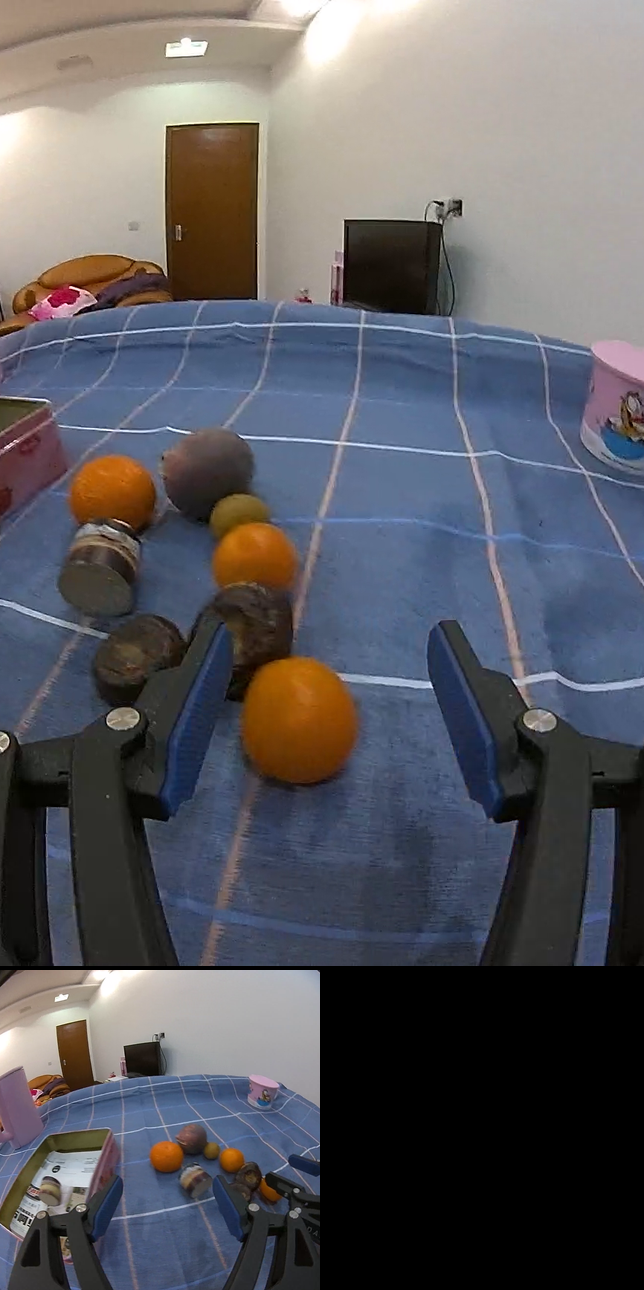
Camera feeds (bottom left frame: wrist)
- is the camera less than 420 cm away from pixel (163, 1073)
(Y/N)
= Y
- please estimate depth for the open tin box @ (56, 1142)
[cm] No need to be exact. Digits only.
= 25
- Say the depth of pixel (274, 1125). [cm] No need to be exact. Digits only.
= 29
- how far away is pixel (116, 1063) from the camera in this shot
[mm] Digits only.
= 2671
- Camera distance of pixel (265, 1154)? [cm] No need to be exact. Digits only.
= 21
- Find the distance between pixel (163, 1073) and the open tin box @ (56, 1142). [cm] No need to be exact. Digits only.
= 165
